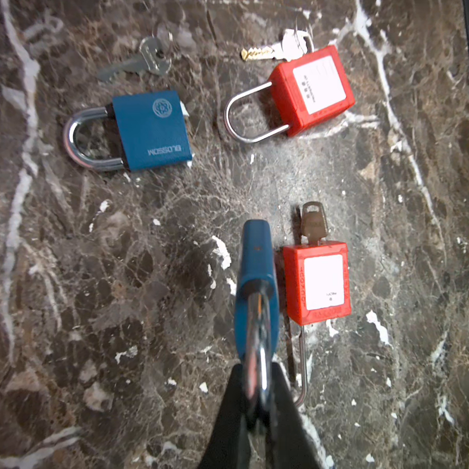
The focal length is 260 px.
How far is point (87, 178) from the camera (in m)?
0.146
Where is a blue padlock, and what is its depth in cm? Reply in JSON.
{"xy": [149, 116], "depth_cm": 14.2}
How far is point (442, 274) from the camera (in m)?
0.225
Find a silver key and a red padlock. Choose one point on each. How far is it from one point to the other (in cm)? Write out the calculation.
Silver key: pixel (290, 49), depth ~ 18.2 cm
Red padlock: pixel (308, 82), depth ~ 16.5 cm
Difference across the image ~ 3.1 cm
Depth difference = 18.2 - 16.5 = 1.7 cm
Straight-line distance = sqrt(difference across the image**2 + depth difference**2) = sqrt(3.1**2 + 1.7**2) = 3.5 cm
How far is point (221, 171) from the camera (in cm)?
16.9
